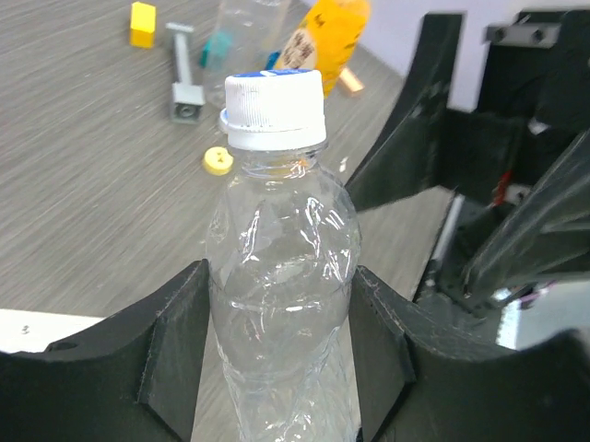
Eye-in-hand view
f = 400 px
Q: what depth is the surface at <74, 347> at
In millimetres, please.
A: 69 millimetres.
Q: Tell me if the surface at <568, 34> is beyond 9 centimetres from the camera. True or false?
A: True.
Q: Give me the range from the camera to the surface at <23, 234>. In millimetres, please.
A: 319 millimetres.
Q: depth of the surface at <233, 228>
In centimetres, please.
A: 12.0 centimetres.
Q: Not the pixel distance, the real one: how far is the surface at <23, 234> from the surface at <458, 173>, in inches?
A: 13.1 inches.
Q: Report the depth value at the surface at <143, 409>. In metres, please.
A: 0.075 metres.
